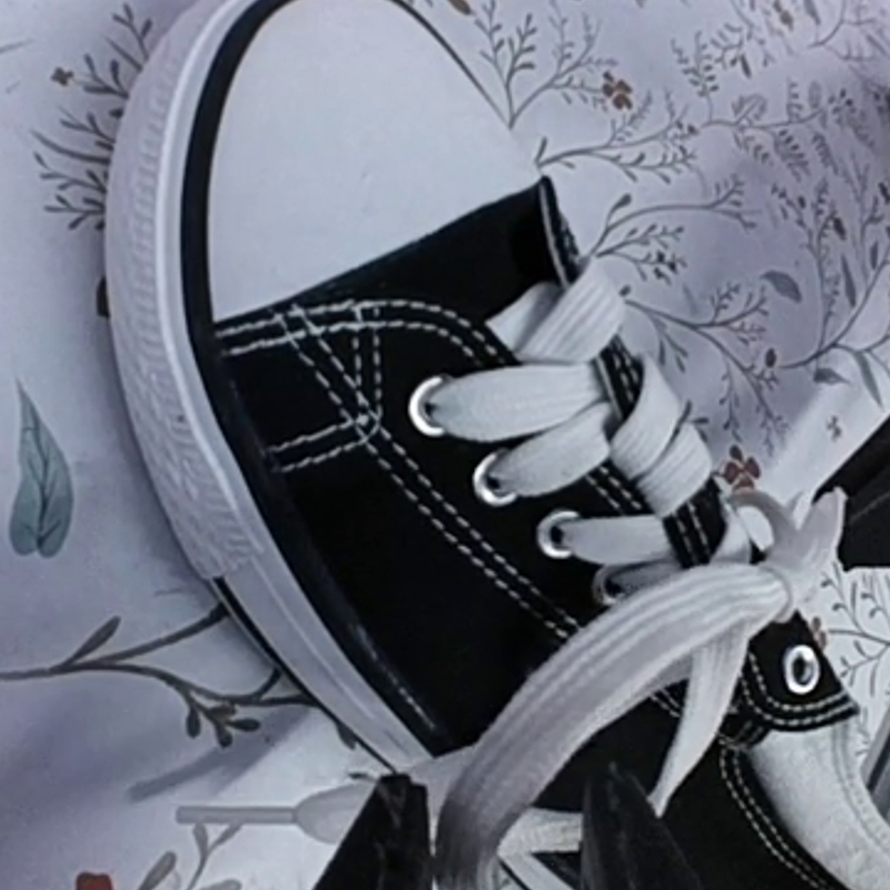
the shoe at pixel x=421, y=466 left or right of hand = left
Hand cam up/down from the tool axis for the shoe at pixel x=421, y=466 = up
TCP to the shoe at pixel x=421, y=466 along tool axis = 5 centimetres
